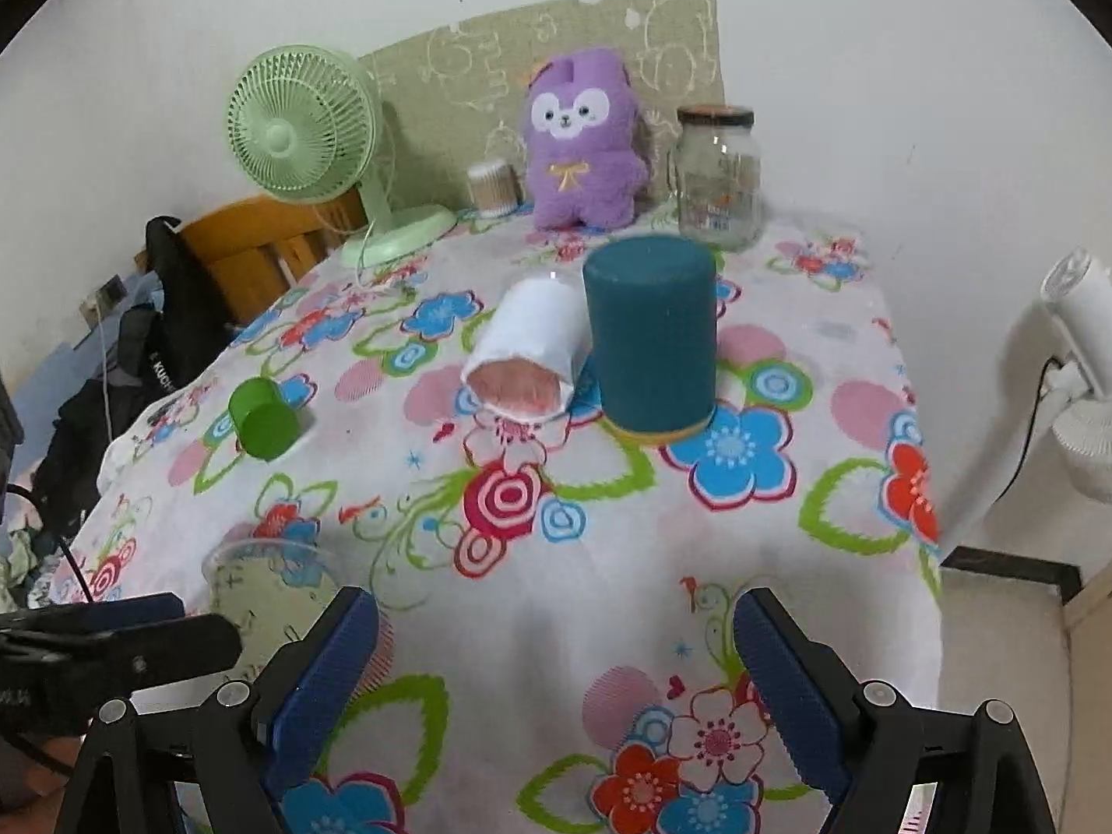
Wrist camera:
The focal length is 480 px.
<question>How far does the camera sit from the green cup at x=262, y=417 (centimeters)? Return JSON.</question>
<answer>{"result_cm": 30.2}</answer>
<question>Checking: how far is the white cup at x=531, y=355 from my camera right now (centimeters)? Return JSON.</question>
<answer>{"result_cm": 25.1}</answer>
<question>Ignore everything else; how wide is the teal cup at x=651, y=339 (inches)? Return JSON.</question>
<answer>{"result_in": 2.4}</answer>
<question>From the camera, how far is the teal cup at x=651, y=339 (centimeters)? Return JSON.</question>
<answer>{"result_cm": 21.3}</answer>
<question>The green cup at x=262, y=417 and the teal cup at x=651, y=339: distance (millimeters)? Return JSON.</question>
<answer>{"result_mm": 274}</answer>
